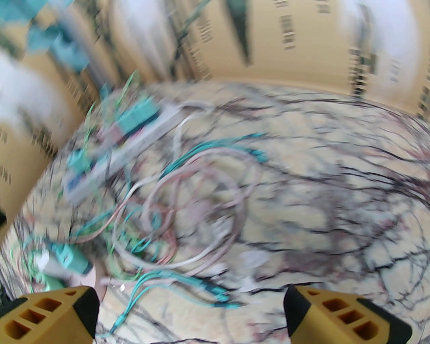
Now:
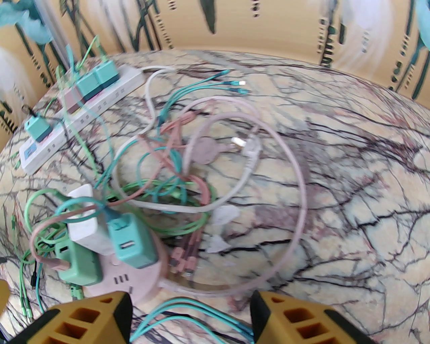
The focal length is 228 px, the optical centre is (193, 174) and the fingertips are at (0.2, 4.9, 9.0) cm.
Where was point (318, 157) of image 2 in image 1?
[346, 202]
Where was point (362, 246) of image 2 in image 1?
[376, 288]
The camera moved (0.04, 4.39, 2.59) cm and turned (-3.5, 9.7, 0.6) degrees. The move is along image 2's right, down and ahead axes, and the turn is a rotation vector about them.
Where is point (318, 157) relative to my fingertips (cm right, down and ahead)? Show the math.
In image 1: (346, 202)
Lens distortion: too large to triangulate
Depth by eye ≈ 26.9 cm
Right of the camera ≈ 16.9 cm
Down from the camera ≈ -2.3 cm
Offset = (right, down, depth) − fingertips = (16.9, -2.3, 26.9) − (0.2, 4.9, 9.0) = (16.7, -7.2, 17.9) cm
If I closed now, would that point be between the fingertips? no
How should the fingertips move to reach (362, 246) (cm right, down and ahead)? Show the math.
In image 1: (376, 288)
Lens distortion: too large to triangulate
Depth by eye ≈ 19.4 cm
Right of the camera ≈ 19.9 cm
Down from the camera ≈ 8.5 cm
Offset = (right, down, depth) − fingertips = (19.9, 8.5, 19.4) − (0.2, 4.9, 9.0) = (19.7, 3.6, 10.4) cm
If I closed now, would that point be between the fingertips? no
